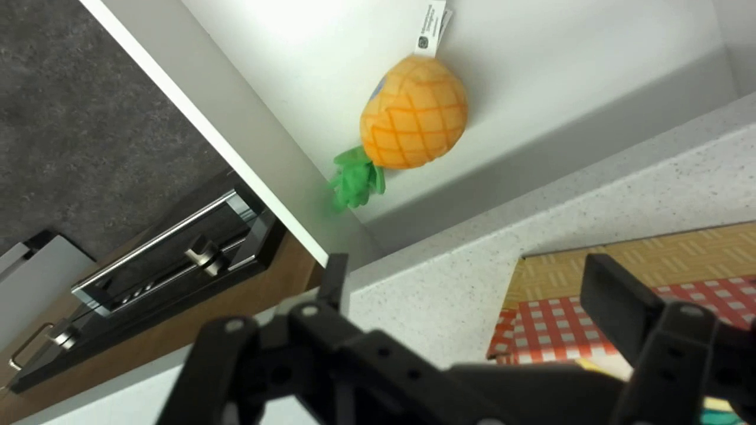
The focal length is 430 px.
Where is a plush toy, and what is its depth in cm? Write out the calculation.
Location: (413, 120)
Opposite edges: (362, 114), (425, 162)
Size in the image = sqrt((425 - 362)^2 + (162 - 114)^2) = 79 px
Real size ≈ 6.1 cm
Distance = focal length * real size / size in the image = 430 * 6.1 / 79 = 33.2 cm
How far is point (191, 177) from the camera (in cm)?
135.5
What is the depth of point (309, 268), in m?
0.46
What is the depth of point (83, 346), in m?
0.67
